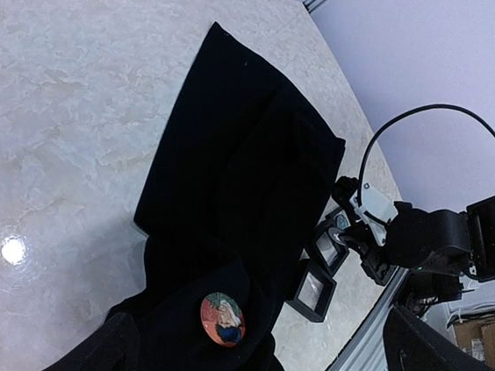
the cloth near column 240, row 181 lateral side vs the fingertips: Left.
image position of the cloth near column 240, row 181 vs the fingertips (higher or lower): Higher.
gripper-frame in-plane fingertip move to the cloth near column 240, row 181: Left: 1.8 centimeters, then down: 8.5 centimeters.
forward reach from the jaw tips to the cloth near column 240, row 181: 28.6 centimeters.
